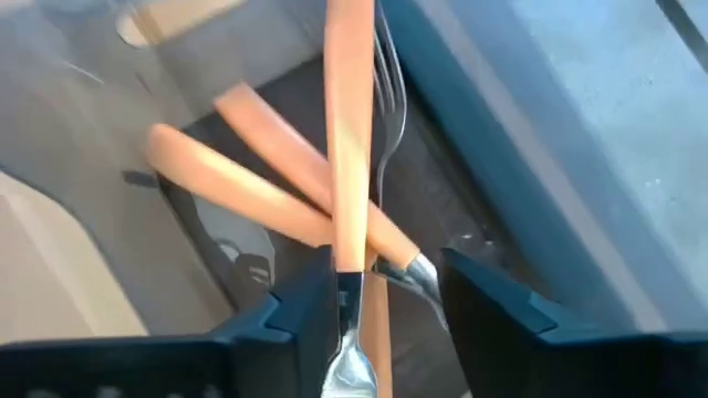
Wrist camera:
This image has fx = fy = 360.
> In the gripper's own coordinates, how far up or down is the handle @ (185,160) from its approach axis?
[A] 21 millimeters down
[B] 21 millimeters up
[B] 21 millimeters up
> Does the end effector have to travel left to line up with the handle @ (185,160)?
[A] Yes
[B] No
[A] Yes
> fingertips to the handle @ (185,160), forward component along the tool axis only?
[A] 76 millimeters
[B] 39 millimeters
[B] 39 millimeters
